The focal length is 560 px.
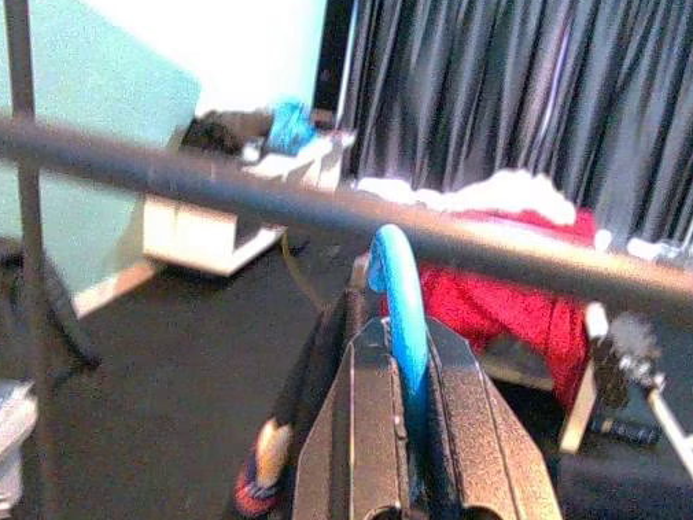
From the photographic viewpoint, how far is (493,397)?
3.08 inches

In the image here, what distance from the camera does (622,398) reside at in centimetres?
116.7

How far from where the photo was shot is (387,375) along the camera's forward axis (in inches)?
3.14

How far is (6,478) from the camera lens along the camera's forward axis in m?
0.900

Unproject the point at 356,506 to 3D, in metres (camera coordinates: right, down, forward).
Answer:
(0.001, 0.028, 0.063)

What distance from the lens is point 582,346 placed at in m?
1.242

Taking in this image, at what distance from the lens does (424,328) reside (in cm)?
8.5

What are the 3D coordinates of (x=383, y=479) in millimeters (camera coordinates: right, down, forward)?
(4, 26, 66)

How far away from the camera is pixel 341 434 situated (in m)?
0.072

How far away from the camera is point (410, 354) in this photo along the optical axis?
82 mm

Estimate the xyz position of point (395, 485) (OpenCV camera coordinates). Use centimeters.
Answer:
(0.6, 2.7, 6.5)

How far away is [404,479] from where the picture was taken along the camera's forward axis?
66 millimetres
